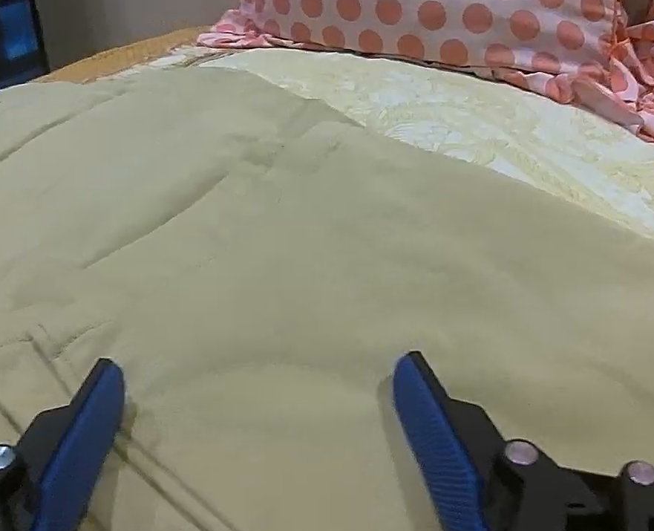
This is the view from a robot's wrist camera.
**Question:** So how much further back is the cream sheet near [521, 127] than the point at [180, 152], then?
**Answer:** about 6 cm

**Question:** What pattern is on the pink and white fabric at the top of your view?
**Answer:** It has rows of round polka dots.

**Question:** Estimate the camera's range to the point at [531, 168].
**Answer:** about 24 cm

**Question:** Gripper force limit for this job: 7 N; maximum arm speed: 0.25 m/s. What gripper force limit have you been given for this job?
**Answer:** My gripper force limit is 7 N.

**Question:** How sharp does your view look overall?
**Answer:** Slightly soft and grainy

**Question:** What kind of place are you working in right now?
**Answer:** I'm over what looks like a bed, with fabric spread across it.

